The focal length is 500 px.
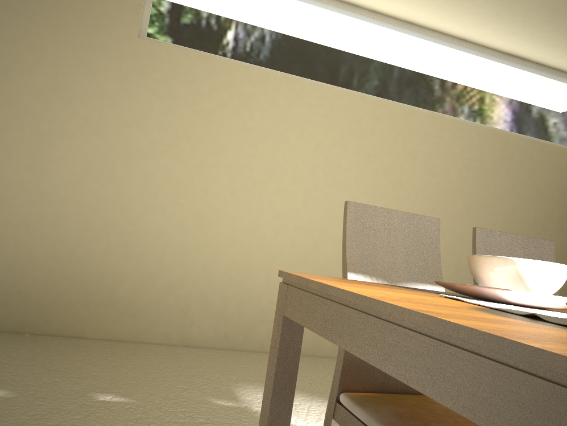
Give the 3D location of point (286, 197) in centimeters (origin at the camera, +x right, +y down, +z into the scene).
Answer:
(2, -13, 404)

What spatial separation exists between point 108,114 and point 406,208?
2.54 m

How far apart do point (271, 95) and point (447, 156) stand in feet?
5.60

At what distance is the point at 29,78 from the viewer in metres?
3.47

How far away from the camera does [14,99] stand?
11.3ft

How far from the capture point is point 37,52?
137 inches

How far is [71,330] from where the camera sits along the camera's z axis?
139 inches

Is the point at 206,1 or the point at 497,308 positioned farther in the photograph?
the point at 206,1

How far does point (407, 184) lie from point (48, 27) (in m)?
3.05

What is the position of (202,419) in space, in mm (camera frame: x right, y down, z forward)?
(-378, 959, 2347)

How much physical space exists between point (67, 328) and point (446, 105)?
12.1ft

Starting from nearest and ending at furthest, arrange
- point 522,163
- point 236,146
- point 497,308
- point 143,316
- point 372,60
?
point 497,308 < point 143,316 < point 236,146 < point 372,60 < point 522,163

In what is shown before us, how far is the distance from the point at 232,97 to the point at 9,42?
157 centimetres

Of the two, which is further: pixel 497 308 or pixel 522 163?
pixel 522 163

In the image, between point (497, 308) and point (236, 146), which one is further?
point (236, 146)

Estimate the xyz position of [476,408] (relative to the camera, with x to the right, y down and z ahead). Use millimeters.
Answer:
(216, 217, 564)

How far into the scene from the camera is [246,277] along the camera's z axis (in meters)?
3.93

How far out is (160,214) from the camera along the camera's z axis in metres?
3.73

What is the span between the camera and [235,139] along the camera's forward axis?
3.92m

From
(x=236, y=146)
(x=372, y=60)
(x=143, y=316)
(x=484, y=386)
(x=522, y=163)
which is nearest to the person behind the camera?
(x=484, y=386)

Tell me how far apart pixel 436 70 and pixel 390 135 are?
33.7 inches

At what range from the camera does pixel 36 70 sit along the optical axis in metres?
3.49

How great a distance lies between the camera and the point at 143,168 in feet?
12.1
